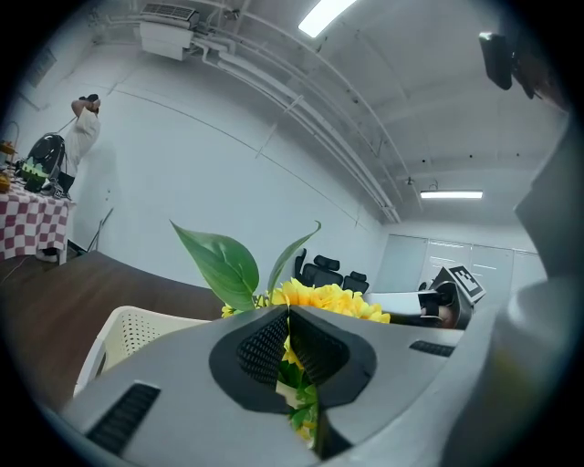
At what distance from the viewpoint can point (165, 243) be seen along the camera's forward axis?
4.031 ft

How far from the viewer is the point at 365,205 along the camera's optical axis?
10.014 ft

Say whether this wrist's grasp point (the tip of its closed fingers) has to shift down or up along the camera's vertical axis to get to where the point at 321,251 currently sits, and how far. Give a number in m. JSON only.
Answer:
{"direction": "down", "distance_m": 0.261}

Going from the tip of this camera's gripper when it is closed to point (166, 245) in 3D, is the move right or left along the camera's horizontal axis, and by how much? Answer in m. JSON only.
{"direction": "left", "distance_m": 1.410}

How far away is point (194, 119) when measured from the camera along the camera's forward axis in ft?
3.892

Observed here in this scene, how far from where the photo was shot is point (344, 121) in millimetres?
2082

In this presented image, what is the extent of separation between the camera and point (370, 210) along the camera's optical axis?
317.1 cm

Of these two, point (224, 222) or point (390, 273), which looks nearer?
point (224, 222)

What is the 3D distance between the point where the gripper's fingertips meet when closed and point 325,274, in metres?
1.629

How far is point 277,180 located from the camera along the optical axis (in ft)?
6.109

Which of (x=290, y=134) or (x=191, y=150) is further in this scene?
(x=290, y=134)

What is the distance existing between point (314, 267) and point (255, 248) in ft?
2.634

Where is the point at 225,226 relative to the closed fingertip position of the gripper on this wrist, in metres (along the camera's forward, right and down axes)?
(1.463, -0.798, -0.137)

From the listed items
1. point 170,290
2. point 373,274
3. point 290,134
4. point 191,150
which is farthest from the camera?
point 373,274

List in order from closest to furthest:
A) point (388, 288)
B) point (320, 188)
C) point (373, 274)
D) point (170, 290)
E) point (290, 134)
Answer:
1. point (170, 290)
2. point (290, 134)
3. point (320, 188)
4. point (388, 288)
5. point (373, 274)

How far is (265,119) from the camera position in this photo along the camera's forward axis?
1639mm

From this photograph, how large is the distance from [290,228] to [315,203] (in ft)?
2.028

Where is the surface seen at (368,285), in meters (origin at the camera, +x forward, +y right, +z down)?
(2.341, 1.469, 1.004)

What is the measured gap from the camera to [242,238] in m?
1.690

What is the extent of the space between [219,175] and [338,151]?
67.65 inches

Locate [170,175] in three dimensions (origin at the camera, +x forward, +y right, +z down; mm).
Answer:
(1176, -1349, -649)

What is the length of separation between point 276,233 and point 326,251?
1039 mm

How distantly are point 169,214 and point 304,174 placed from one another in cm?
191.8

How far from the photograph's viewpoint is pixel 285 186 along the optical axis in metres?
1.929

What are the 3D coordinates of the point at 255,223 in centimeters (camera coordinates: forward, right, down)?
(176.4, -46.1, -13.8)

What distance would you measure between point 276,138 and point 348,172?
1662mm

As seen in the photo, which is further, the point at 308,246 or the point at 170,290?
the point at 308,246
